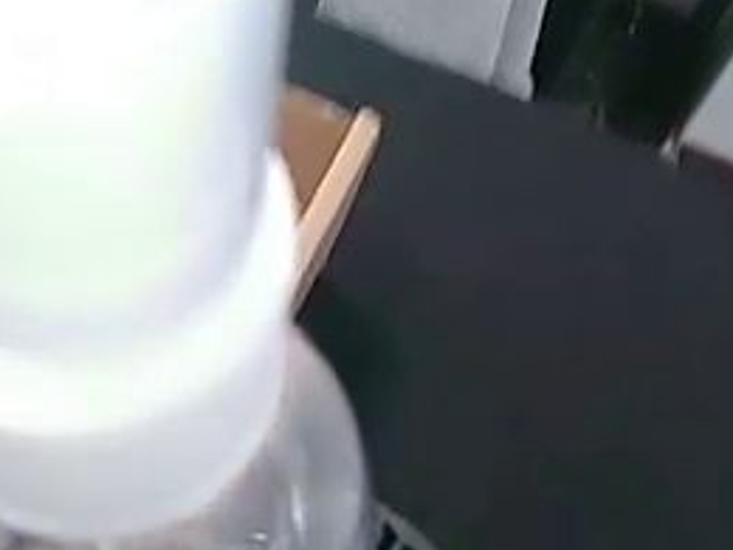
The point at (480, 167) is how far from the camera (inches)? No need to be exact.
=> 17 inches
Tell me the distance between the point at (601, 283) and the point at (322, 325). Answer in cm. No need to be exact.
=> 10 centimeters
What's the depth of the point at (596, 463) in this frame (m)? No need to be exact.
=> 0.35 meters
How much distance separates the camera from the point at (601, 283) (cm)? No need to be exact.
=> 40 centimeters
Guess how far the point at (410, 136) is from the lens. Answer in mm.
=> 424 millimeters
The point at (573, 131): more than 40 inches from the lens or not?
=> nope
